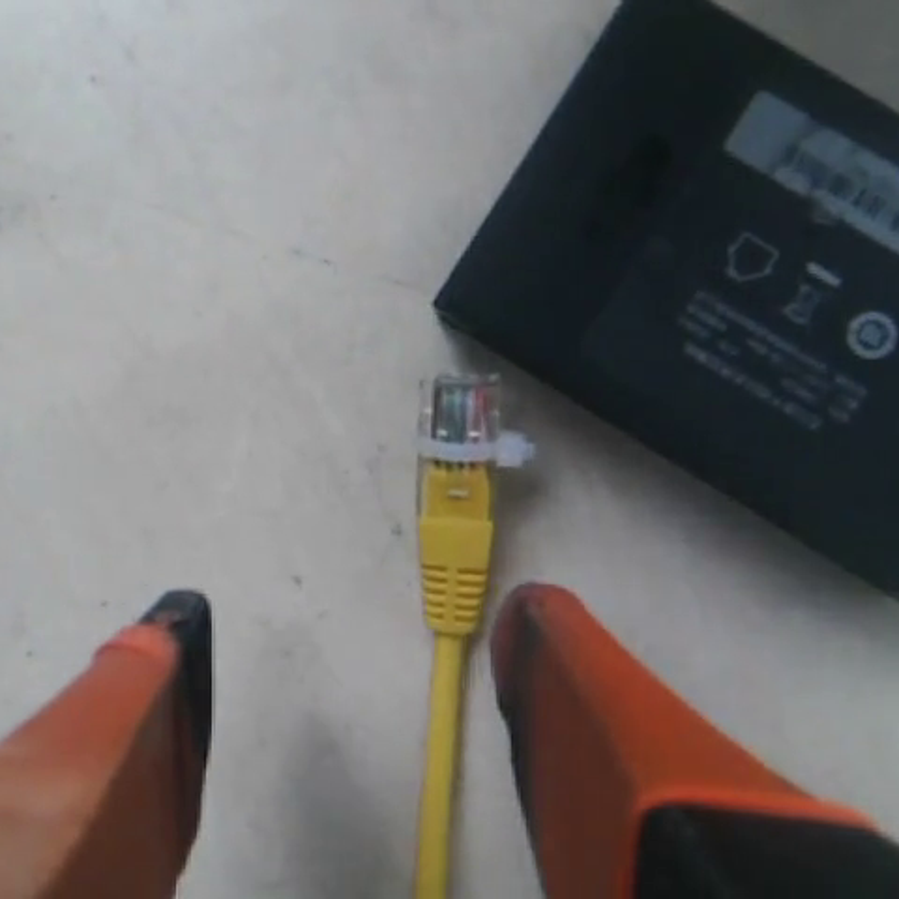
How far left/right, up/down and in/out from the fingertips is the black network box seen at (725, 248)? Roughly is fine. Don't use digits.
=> Right: forty-six millimetres; up: fifty millimetres; forward: seventeen millimetres
